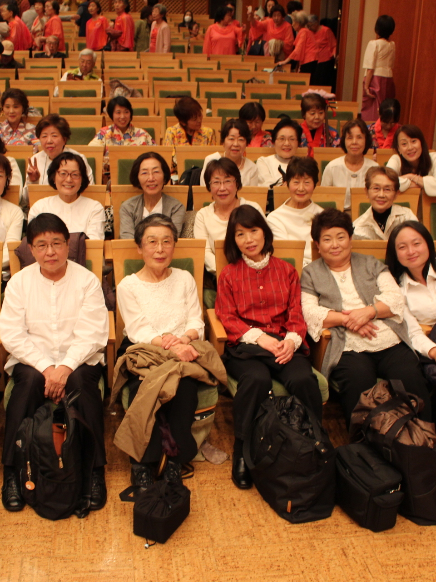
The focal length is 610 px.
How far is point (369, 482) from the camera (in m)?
2.17
